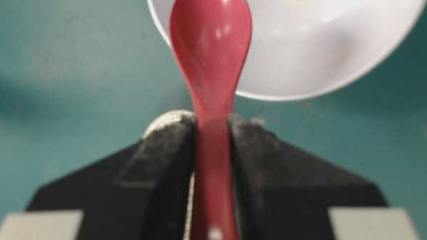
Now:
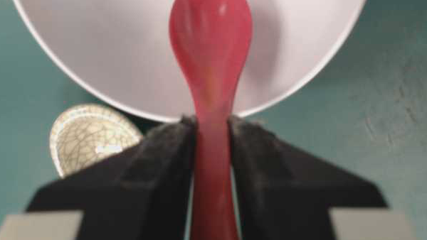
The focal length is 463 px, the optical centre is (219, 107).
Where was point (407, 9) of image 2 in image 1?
out of view
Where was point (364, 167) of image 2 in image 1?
out of view
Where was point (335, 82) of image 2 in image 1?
[409, 106]
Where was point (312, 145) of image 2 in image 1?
[386, 172]
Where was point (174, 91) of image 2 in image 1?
[258, 76]
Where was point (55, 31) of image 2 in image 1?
[168, 11]
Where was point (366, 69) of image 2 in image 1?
out of view
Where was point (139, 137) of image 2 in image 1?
hidden
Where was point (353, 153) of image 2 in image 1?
out of view
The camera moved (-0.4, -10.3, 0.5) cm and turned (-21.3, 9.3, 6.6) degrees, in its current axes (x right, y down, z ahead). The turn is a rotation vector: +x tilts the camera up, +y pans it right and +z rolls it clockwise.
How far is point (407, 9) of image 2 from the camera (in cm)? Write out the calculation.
Match in image 1: out of view, so can't triangulate
Estimated depth ≈ 25.0 cm
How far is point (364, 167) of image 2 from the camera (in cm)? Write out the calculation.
Match in image 1: out of view, so can't triangulate
Estimated depth ≈ 29.3 cm
